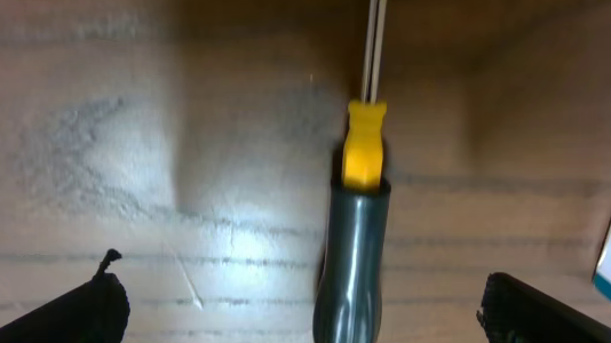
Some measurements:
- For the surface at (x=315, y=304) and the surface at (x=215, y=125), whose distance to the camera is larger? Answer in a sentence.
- That would be the surface at (x=315, y=304).
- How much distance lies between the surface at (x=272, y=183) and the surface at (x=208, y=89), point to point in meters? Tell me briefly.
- Best guess: 0.035 m.
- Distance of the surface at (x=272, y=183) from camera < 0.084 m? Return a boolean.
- False
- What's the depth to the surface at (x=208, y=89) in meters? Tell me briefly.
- 0.106 m, roughly.
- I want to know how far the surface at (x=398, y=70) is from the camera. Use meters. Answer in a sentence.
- I'd estimate 0.107 m.
